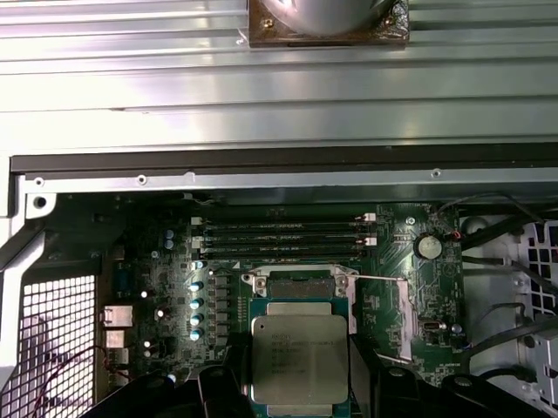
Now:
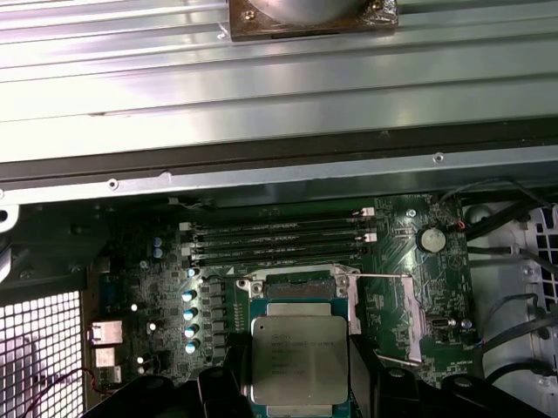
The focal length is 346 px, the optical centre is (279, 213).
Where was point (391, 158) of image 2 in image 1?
[393, 171]
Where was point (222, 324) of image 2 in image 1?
[226, 315]
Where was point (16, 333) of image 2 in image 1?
[39, 310]
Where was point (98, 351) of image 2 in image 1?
[108, 333]
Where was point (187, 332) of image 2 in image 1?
[192, 320]
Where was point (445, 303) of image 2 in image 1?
[437, 308]
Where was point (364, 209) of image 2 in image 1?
[366, 214]
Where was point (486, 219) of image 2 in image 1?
[481, 231]
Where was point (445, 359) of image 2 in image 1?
[435, 360]
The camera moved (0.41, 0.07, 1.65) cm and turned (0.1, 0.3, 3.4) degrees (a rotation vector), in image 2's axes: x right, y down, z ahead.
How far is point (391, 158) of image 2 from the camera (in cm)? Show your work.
In image 1: (393, 171)
Lens distortion: small
Corrected for the turn = (393, 171) rotated by (-0.1, -0.3, -3.4) degrees = (388, 165)
Disparity in y = 165 − 158 = 7 px, too small to triangulate
Depth ≈ 14.4 cm
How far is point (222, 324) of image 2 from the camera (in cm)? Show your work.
In image 1: (226, 315)
Lens distortion: small
Corrected for the turn = (226, 315) rotated by (-0.1, -0.3, -3.4) degrees = (230, 319)
Disparity in x = 230 − 222 = 8 px, too small to triangulate
Depth ≈ 27.9 cm
